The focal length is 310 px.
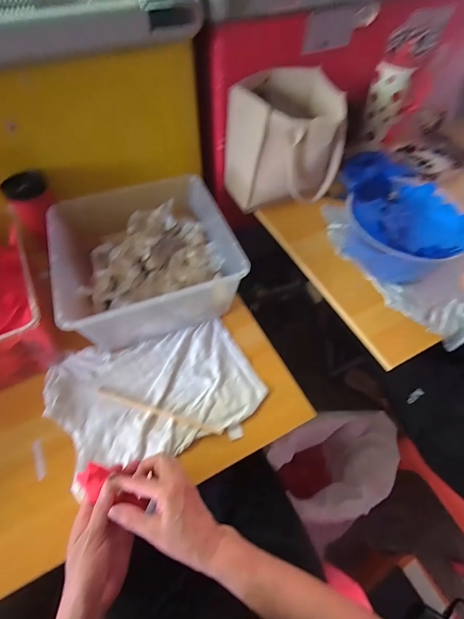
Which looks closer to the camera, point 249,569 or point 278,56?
point 249,569

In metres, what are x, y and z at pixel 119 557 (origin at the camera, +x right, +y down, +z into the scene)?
(-0.133, 0.293, 0.362)

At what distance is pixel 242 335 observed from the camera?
58.7 centimetres

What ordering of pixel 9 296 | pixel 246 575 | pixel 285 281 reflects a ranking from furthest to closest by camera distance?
pixel 285 281
pixel 9 296
pixel 246 575

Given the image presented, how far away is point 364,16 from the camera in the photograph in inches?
25.84

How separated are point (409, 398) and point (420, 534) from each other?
0.585m

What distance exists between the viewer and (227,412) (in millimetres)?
508

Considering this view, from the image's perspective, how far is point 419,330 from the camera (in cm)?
55.5

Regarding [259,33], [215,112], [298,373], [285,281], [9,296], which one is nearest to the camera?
[9,296]

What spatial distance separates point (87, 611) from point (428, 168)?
1114 mm

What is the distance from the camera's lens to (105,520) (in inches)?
14.22

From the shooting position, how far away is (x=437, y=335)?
544 millimetres

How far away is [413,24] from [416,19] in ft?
0.034

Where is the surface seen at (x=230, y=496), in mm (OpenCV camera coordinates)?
(-2, 298, 486)

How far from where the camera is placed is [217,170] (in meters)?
0.783

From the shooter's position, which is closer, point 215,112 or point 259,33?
point 259,33

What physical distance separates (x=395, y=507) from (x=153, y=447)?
2.783 feet

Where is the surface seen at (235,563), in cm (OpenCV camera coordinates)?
(0.4, 28.2, 33.9)

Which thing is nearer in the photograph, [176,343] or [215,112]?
[176,343]

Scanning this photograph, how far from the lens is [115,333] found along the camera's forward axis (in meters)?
0.528

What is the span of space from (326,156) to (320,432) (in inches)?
24.85

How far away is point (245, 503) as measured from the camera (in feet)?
1.595

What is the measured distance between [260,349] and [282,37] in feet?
2.075
